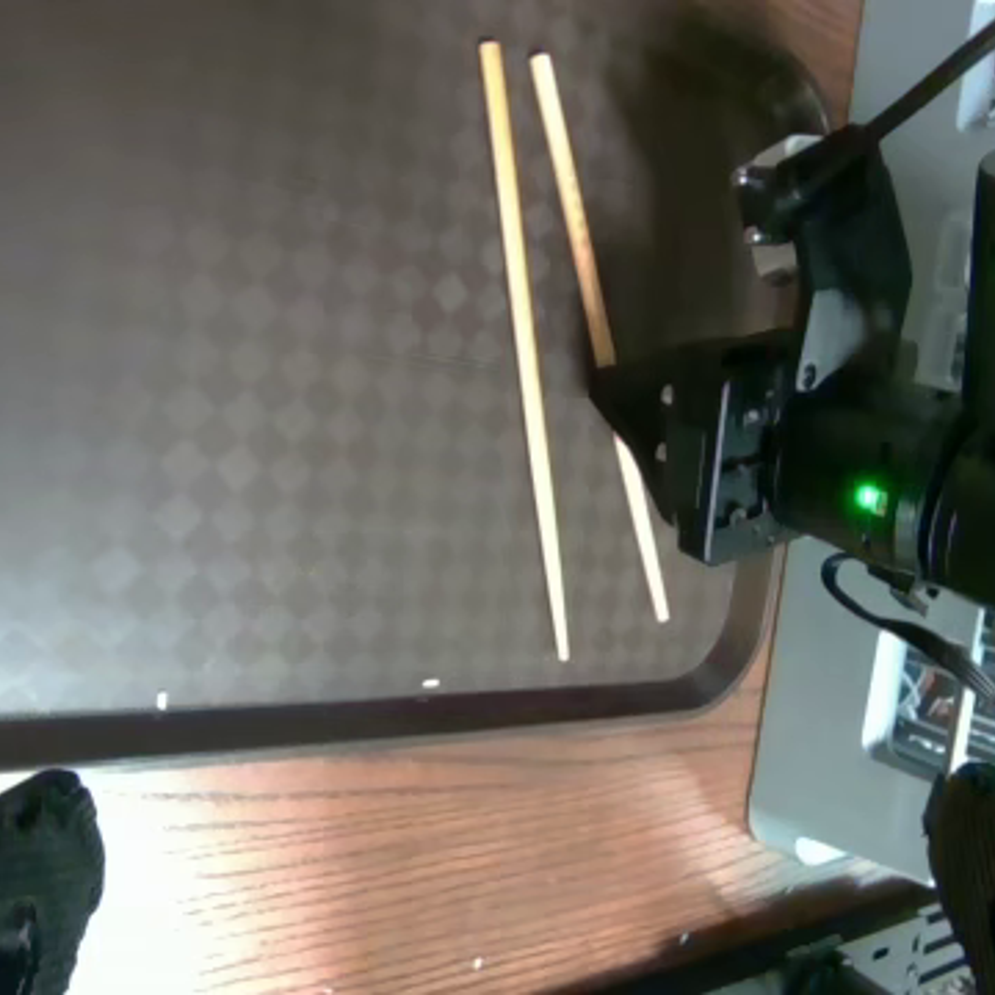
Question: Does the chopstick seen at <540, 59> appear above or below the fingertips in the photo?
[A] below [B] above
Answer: B

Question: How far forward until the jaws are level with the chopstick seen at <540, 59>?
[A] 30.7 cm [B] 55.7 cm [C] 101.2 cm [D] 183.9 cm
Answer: A

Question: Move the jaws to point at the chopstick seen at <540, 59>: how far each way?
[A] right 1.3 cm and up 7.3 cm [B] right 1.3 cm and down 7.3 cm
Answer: A

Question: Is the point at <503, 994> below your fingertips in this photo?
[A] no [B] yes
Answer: B

